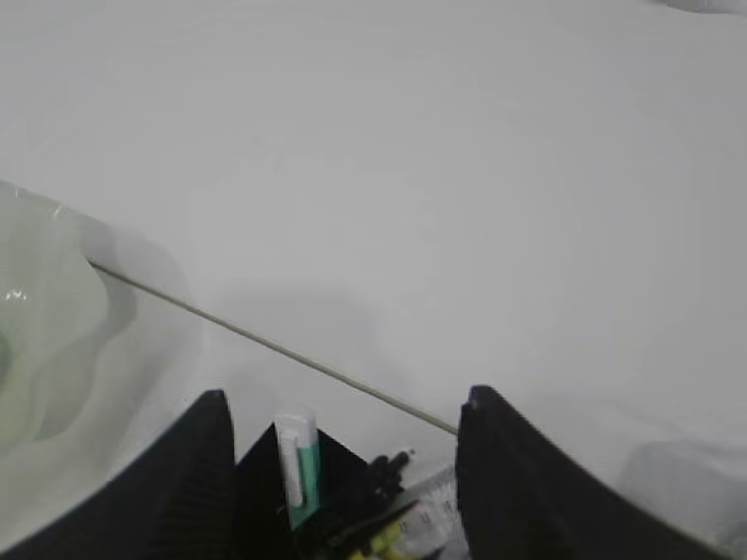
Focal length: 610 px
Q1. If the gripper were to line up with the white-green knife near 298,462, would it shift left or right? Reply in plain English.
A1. To line up with the white-green knife near 298,462, the gripper must shift left.

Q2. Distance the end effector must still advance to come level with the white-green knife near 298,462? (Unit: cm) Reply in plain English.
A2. Looking down the gripper's axis, the fingertips are behind the white-green knife near 298,462 by 8 cm.

